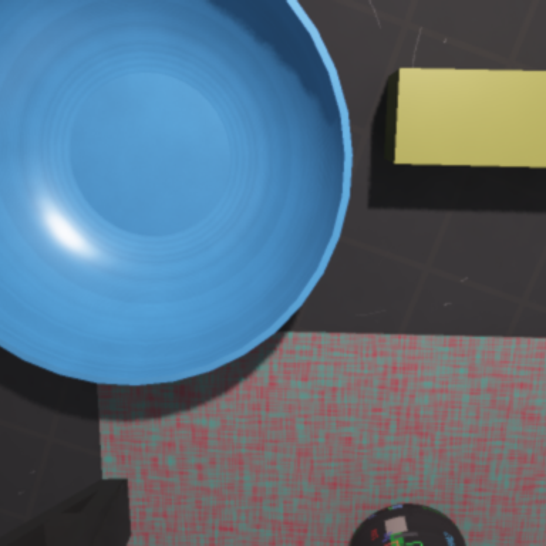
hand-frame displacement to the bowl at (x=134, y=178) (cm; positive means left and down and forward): 8.8, -5.1, 21.7
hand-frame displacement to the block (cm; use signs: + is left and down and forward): -8.7, -7.7, 16.9
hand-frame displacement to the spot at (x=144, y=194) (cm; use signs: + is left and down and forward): 8.4, -4.3, 21.7
